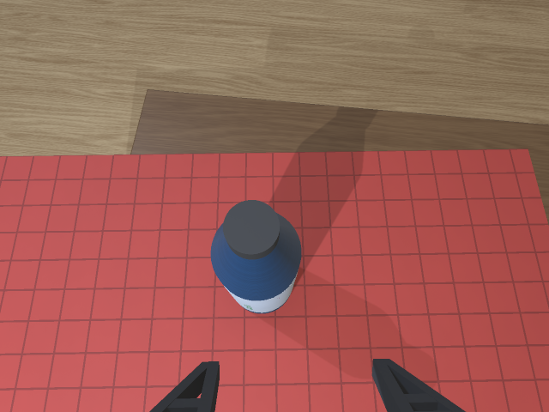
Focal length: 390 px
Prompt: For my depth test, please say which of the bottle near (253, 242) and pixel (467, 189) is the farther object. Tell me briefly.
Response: Pixel (467, 189), I'd say.

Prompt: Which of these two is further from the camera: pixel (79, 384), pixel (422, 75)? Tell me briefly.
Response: I'd go with pixel (422, 75).

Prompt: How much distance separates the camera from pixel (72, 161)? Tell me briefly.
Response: The camera is 423 mm from pixel (72, 161).

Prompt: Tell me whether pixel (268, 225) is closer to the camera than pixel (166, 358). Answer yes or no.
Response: Yes

